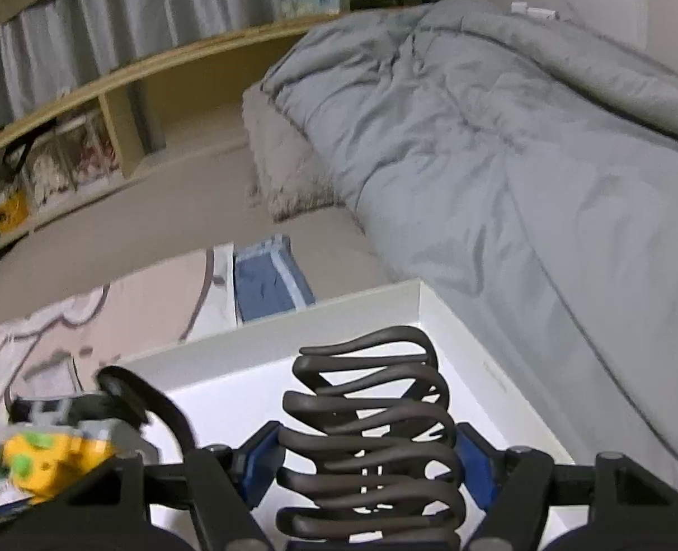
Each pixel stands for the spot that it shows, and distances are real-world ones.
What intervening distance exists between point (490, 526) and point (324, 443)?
0.07 m

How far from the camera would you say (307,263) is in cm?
56.7

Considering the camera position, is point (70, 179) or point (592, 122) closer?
point (592, 122)

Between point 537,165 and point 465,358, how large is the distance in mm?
198

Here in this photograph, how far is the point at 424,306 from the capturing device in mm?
393

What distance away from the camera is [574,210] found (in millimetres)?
288

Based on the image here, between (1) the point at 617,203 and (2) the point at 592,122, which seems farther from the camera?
(2) the point at 592,122

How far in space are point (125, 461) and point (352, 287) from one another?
1.407 ft

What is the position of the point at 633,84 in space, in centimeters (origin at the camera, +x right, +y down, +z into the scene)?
(36.3, -26.1, 39.3)

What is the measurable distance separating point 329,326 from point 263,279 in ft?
0.47

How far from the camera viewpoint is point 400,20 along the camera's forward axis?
744 mm

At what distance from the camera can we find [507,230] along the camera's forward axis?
13.45 inches

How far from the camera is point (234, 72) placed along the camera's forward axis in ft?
3.76

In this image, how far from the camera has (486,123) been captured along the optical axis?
19.18 inches

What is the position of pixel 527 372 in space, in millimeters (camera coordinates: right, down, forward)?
(142, 71, 286)

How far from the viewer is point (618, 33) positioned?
0.58 meters

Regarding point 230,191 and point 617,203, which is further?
point 230,191
